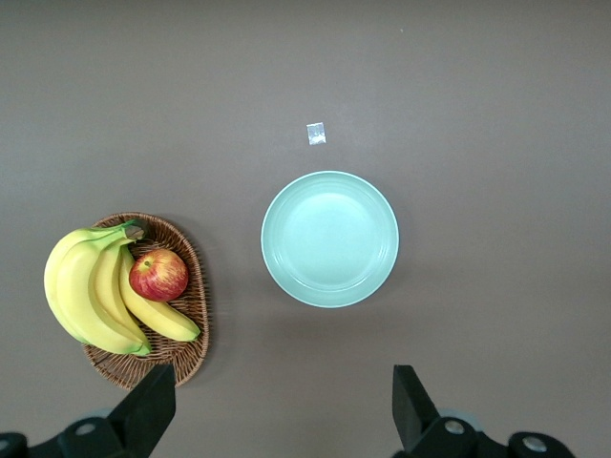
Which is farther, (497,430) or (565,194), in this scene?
(497,430)

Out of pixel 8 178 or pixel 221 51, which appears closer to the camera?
pixel 221 51

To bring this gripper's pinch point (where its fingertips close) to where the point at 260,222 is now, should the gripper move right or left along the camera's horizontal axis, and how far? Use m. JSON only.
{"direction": "left", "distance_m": 0.062}

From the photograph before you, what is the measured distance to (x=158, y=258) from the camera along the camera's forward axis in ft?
1.69

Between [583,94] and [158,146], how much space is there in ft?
2.01

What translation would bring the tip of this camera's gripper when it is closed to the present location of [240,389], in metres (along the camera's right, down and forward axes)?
(-0.099, 0.188, 0.423)

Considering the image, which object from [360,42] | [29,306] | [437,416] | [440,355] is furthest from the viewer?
[29,306]

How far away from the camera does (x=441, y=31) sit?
1.687 feet

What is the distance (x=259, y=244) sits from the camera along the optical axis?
56.2 centimetres

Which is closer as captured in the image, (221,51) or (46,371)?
(221,51)

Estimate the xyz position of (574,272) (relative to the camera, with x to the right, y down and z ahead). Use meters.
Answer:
(0.387, 0.057, 0.534)

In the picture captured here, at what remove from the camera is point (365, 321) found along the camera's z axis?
0.56 m

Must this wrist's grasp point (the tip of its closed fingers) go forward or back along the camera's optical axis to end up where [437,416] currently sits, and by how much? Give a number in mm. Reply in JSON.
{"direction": "back", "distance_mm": 49}

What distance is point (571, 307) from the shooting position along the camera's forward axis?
0.54m

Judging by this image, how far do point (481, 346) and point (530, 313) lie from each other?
0.284ft

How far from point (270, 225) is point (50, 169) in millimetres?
362

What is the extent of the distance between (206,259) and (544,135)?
525mm

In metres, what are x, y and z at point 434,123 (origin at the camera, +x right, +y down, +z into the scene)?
(0.181, -0.157, 0.527)

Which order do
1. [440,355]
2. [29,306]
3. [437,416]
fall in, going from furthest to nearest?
[29,306] → [440,355] → [437,416]

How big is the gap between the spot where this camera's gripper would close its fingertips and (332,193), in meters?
0.40

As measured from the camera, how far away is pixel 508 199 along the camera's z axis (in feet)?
1.74

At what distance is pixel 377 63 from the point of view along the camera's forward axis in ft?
1.72

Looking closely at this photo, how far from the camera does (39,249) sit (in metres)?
0.59

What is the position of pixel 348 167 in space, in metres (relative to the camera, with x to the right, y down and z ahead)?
(0.059, -0.096, 0.542)

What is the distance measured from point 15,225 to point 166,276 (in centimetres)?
29.3

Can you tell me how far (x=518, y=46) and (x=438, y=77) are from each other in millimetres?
116

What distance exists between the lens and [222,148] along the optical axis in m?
0.55
